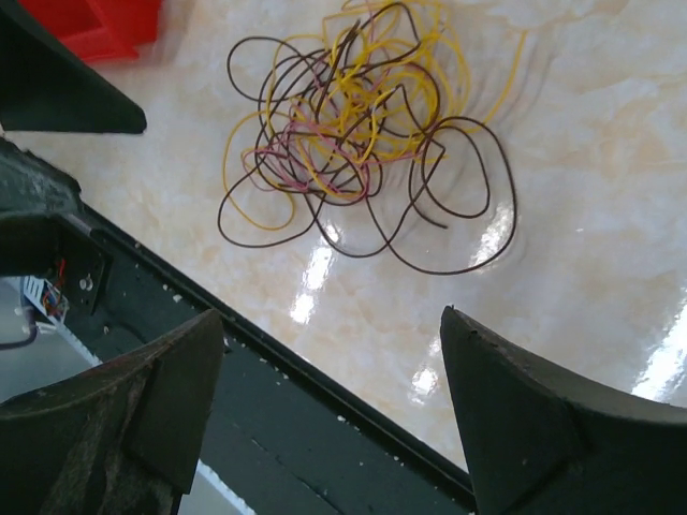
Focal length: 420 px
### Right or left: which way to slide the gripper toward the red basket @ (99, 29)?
left

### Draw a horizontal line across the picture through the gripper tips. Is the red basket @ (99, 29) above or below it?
above

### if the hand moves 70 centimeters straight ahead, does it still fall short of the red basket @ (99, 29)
no

